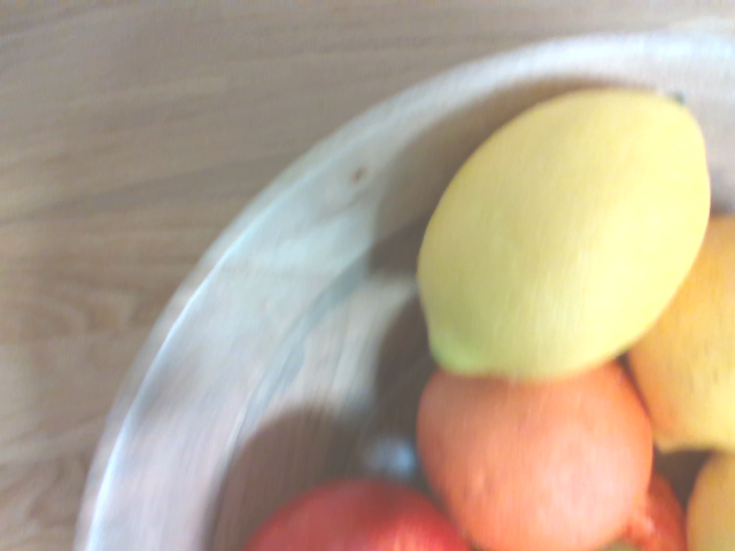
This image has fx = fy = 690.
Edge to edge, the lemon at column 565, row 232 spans 7.2 cm.
